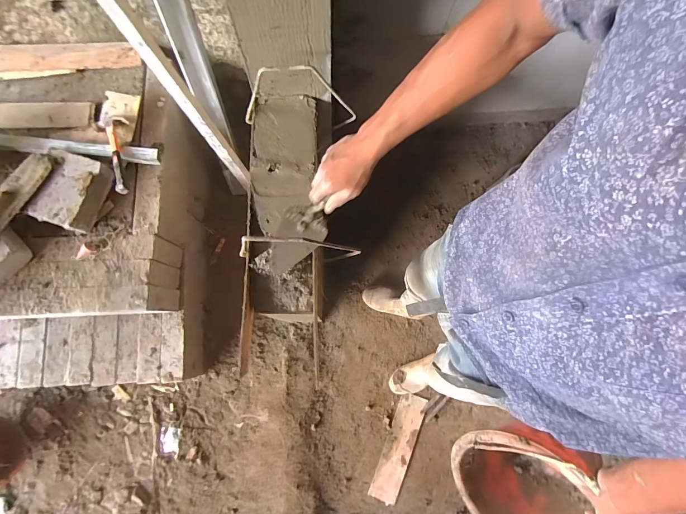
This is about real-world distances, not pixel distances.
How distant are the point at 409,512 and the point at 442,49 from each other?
1431 mm

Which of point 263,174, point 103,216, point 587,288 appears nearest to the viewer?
point 587,288

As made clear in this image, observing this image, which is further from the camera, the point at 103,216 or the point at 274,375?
the point at 274,375

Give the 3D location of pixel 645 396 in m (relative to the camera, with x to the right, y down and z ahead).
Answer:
(0.190, 0.088, 0.207)

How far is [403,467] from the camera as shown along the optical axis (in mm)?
1212

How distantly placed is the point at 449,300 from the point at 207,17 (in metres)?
1.159

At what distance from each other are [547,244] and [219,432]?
1290mm

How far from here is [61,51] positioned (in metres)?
1.040

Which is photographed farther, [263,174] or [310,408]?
[310,408]

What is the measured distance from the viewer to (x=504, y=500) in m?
0.729

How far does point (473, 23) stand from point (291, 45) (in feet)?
1.222

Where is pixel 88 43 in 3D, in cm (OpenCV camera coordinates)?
(-81.4, -68.2, 105.4)

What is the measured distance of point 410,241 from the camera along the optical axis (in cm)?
140.4

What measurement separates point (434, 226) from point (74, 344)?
1.383 metres

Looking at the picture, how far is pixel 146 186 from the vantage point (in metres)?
1.001

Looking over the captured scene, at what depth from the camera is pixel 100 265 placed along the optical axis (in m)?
0.940

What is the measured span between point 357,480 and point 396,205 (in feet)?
3.573

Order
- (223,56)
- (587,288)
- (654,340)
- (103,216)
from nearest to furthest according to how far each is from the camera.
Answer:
(654,340) → (587,288) → (103,216) → (223,56)

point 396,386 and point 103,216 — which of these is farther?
point 396,386

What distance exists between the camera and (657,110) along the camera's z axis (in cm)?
17.0

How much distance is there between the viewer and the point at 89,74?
1.048 m

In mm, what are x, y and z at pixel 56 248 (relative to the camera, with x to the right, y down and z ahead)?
(-822, -23, 943)

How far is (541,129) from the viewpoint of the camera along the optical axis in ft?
5.073
